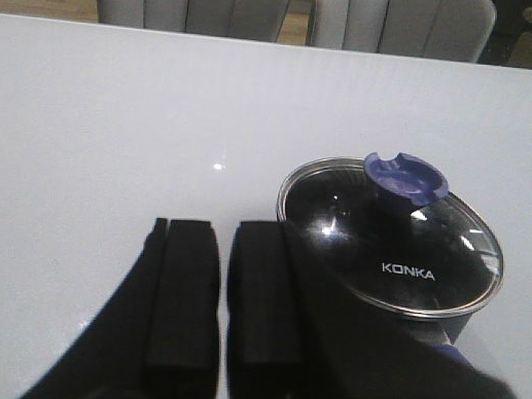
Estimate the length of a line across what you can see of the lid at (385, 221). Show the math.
Real span ≈ 17.1 cm
Opposite edges: (322, 159), (475, 310)
Span in the image = √((475 - 322)² + (310 - 159)²) = 215 px
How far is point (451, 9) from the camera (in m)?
1.33
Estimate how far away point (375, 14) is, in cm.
138.2
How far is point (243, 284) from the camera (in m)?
0.09
